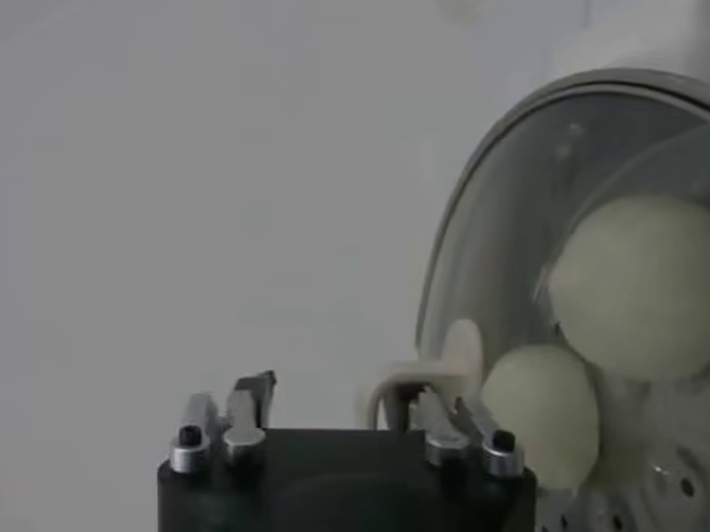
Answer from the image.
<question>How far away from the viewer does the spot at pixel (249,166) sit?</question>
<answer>18.9 in</answer>
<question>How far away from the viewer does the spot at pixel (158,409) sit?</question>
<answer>18.4 in</answer>
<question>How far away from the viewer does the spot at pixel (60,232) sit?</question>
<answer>17.9 in</answer>
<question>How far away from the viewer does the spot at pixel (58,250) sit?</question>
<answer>17.9 in</answer>
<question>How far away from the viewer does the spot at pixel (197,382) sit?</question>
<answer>18.7 in</answer>
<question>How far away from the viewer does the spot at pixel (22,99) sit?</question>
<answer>17.4 in</answer>
